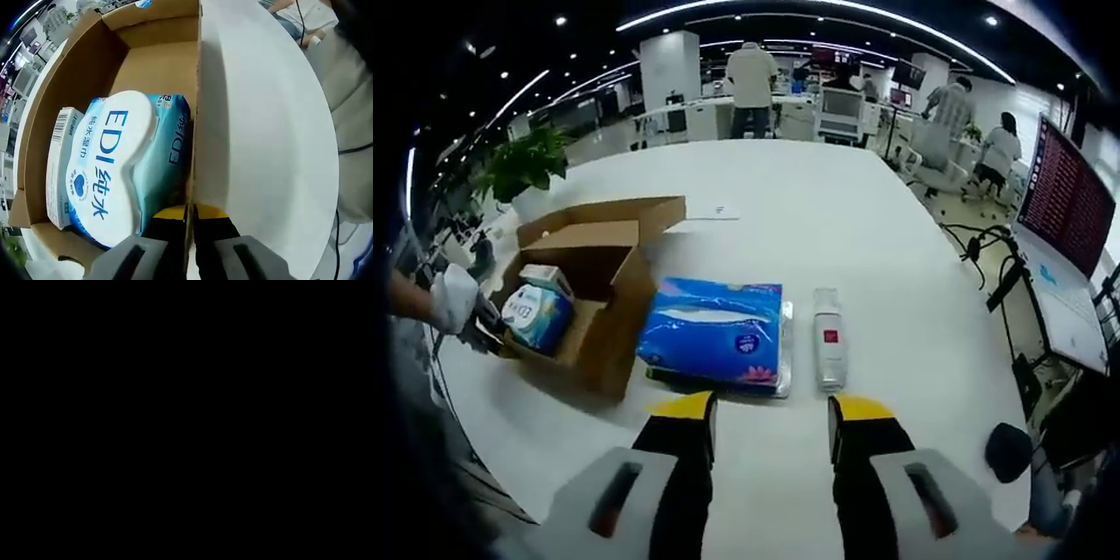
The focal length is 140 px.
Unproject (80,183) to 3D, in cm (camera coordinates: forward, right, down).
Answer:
(7.2, -7.7, 3.0)

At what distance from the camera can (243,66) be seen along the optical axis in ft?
0.51

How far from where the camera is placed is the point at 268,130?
129mm

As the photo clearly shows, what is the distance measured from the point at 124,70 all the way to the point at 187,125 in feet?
0.51

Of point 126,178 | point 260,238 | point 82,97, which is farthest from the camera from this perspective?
point 82,97

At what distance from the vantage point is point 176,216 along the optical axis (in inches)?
3.15

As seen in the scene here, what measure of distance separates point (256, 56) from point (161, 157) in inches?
8.01

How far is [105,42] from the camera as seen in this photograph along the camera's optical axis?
0.467 feet

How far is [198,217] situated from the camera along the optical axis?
0.262 feet

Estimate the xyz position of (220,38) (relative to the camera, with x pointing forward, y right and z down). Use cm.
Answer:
(17.7, 5.6, -17.2)

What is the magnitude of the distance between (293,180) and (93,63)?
11.58 inches

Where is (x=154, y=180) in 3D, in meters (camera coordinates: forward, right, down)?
(0.080, -0.020, 0.025)

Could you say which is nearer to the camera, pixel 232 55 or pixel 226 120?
pixel 226 120

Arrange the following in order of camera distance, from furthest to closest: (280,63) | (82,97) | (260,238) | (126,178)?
(280,63) → (82,97) → (260,238) → (126,178)

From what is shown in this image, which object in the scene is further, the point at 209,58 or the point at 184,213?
the point at 209,58

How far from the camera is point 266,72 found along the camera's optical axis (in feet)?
0.49

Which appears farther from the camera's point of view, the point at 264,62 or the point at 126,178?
the point at 264,62

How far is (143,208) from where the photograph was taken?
71 millimetres

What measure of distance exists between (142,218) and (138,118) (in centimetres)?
6.1

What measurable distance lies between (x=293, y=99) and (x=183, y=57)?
16.4cm

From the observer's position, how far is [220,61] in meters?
0.16

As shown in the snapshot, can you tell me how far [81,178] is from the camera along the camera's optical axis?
73 millimetres
